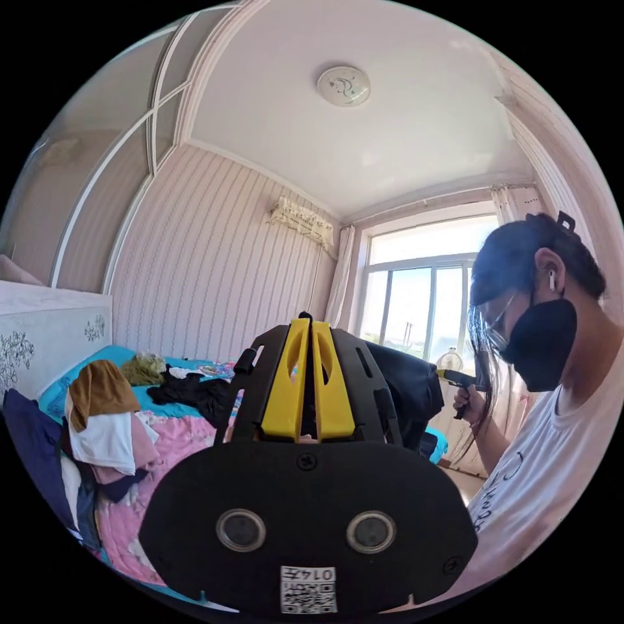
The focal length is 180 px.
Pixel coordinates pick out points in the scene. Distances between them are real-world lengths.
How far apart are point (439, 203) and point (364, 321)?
218.5 centimetres

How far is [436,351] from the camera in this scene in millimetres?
1943

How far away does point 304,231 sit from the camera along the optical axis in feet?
8.474

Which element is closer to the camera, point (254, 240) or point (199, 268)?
point (199, 268)

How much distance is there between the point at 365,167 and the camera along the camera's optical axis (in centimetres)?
190.8

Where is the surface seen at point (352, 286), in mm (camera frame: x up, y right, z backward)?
(537, 627, -2949)

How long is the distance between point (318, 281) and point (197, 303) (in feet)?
5.952

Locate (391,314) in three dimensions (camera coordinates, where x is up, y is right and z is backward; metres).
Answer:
(0.068, 1.142, -2.569)

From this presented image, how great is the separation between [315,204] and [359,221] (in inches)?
33.85

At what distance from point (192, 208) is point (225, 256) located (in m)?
0.761

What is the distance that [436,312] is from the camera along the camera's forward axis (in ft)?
6.653

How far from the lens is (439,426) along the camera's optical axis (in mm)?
1539

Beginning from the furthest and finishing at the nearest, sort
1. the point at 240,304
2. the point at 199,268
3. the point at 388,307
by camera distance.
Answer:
the point at 388,307
the point at 240,304
the point at 199,268

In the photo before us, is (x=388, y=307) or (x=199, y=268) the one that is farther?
(x=388, y=307)

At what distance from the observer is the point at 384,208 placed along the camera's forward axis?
2572 mm

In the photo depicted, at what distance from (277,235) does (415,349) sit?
2.470 meters

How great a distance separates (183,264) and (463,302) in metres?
3.319

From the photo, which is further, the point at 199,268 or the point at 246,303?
the point at 246,303

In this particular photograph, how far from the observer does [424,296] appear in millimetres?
2208

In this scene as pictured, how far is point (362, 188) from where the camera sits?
2.346 m

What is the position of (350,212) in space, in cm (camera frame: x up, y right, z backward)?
(196.2, 65.5, -302.1)

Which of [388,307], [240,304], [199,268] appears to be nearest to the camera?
[199,268]

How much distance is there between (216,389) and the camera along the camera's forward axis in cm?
120.6
